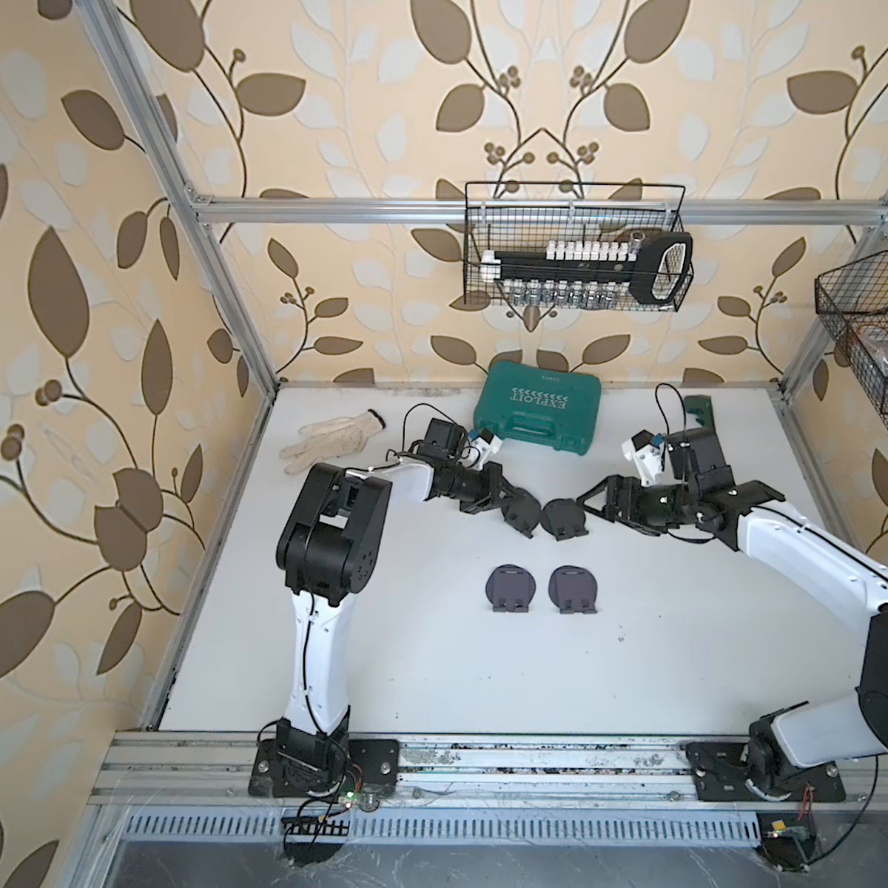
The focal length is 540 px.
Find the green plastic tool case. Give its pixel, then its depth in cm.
(534, 404), 113.2 cm
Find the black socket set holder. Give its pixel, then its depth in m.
(658, 266), 0.850 m
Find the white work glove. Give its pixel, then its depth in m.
(331, 437), 1.129 m
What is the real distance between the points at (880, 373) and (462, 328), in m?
0.720
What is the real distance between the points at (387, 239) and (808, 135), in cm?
70.5
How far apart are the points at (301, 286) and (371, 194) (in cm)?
25.2
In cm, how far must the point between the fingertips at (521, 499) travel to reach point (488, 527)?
7.9
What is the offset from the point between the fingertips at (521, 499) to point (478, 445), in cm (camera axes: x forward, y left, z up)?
-2.0, 7.8, 9.7
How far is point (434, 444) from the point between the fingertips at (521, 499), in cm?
21.4
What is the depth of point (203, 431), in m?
1.008
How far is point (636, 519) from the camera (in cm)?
76.1
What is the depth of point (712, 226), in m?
0.965
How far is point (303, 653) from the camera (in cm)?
61.4
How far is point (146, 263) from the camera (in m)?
0.842
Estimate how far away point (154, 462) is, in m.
0.871
